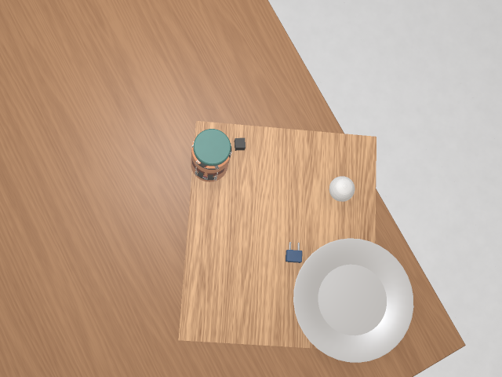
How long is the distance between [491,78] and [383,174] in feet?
1.909

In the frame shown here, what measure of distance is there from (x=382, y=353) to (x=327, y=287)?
179 mm

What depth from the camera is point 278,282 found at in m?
1.455

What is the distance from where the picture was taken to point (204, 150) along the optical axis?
1.356 metres

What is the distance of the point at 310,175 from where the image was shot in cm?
151.7

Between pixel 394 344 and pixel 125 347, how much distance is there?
573mm

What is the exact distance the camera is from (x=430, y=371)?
2.267 m

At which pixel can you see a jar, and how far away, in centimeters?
[210, 155], 135.5 centimeters

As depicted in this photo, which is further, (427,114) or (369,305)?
(427,114)

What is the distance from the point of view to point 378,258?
147.7cm

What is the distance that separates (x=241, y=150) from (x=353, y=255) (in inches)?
13.51

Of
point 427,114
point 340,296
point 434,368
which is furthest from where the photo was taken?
point 427,114

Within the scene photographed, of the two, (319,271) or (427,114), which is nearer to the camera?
(319,271)

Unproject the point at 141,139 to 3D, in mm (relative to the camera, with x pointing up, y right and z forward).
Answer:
(110, -245, 1499)

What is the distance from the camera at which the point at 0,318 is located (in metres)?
1.383

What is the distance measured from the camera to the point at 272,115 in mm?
1543

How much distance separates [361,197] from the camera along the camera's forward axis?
1.517 meters

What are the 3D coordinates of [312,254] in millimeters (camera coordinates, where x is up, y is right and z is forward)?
(-143, 134, 1460)

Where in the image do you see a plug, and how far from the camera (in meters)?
[293,254], 1.453 meters
